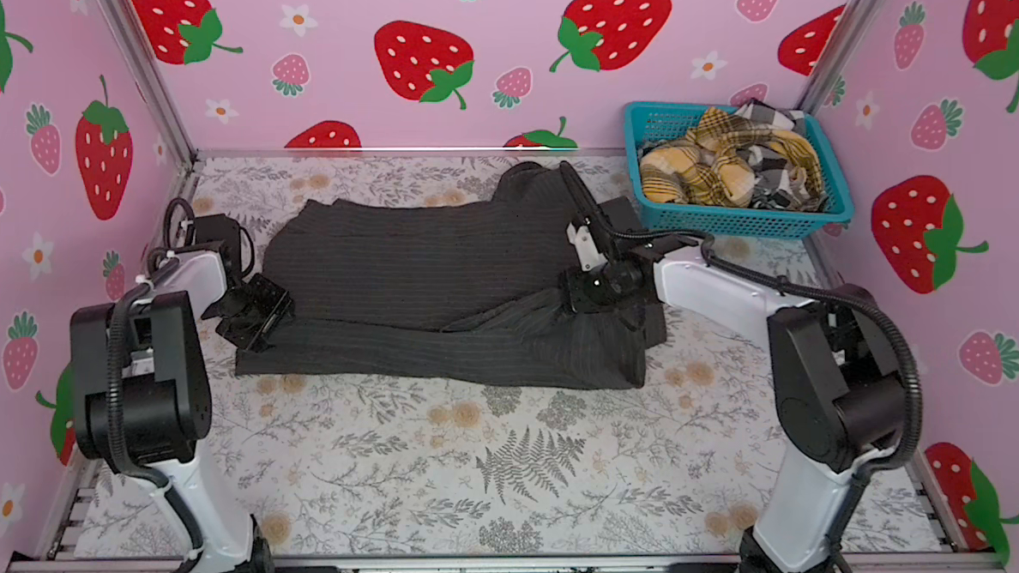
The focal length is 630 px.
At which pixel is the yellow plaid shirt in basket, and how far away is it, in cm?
(702, 167), 107.3 cm
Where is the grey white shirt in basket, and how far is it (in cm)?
(775, 184), 100.7 cm
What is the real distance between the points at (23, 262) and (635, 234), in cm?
78.2
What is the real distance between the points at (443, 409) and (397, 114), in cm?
56.2
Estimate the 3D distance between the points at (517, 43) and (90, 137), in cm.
70.2
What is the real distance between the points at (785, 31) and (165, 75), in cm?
108.9
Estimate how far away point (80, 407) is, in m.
0.500
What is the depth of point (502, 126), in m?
1.219
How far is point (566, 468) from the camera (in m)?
0.856
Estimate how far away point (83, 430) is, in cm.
49.7
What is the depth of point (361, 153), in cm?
127.3
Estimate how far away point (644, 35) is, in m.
1.075
